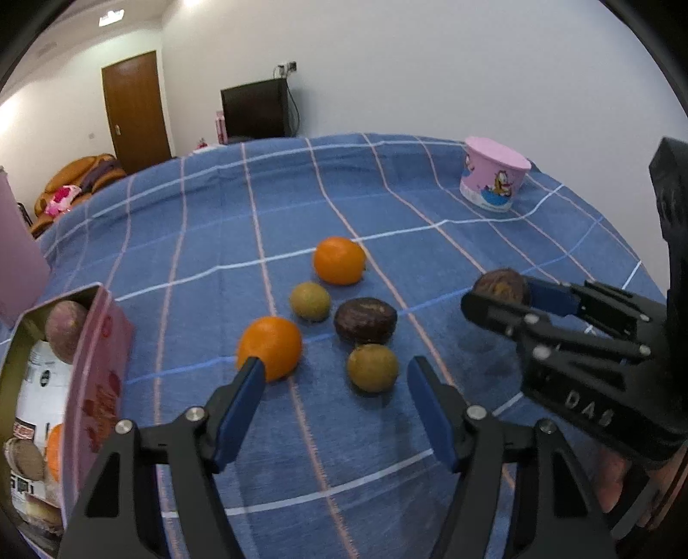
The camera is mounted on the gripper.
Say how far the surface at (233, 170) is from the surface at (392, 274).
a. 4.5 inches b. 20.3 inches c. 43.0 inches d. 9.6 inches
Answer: d. 9.6 inches
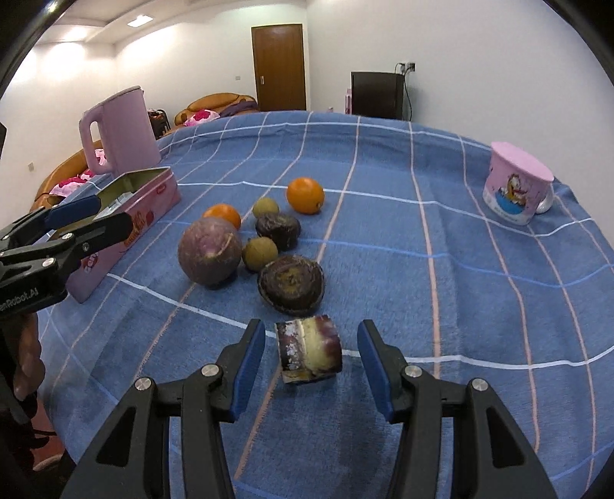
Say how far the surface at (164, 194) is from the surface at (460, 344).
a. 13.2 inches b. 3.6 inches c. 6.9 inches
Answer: a. 13.2 inches
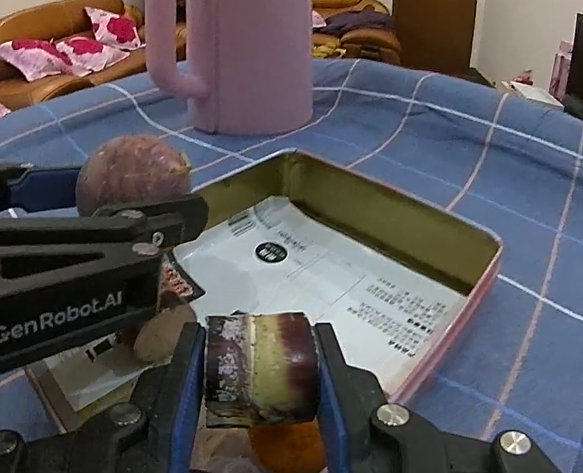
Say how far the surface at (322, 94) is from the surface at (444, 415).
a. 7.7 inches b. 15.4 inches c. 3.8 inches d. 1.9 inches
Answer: b. 15.4 inches
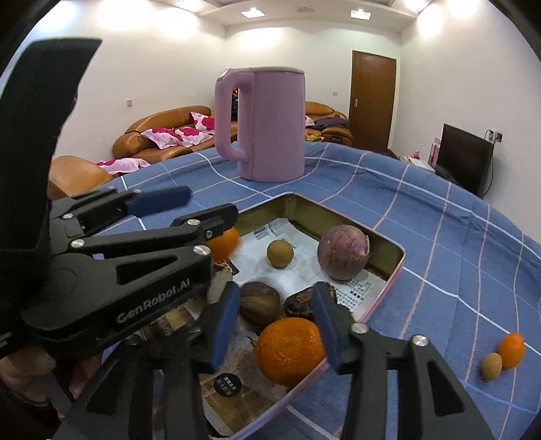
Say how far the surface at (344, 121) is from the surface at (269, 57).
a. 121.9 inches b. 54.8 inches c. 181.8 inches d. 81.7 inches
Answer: d. 81.7 inches
